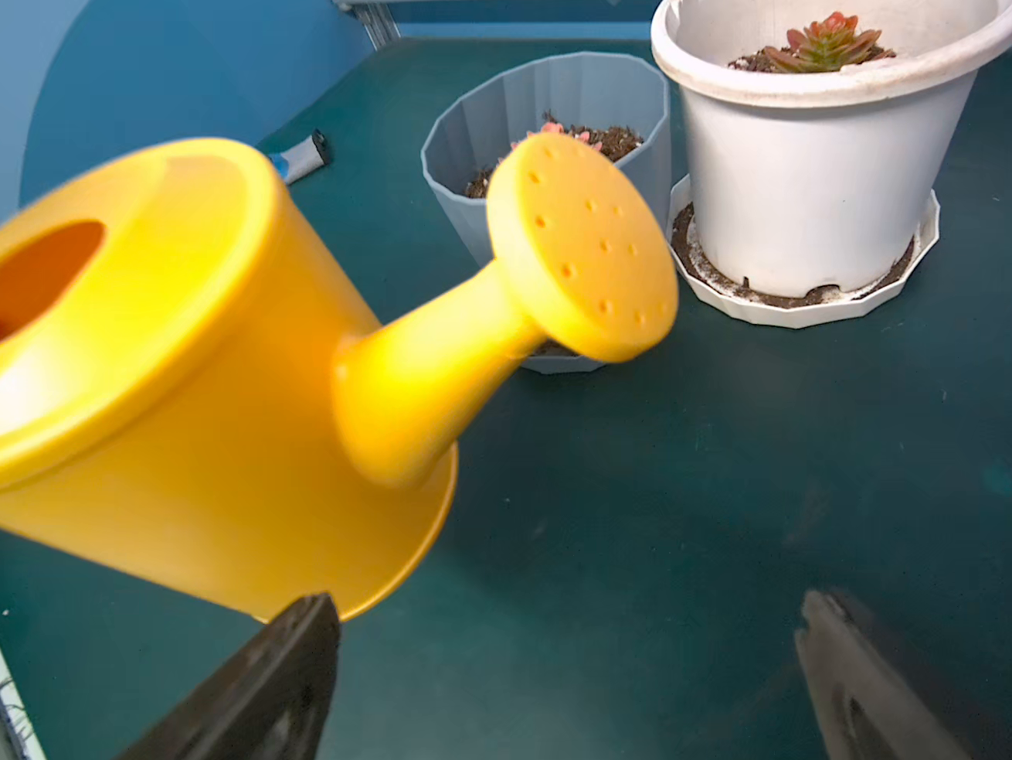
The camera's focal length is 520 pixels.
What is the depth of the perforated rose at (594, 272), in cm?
10.2
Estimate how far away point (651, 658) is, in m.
0.238
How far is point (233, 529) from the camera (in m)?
0.121
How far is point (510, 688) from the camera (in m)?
0.243
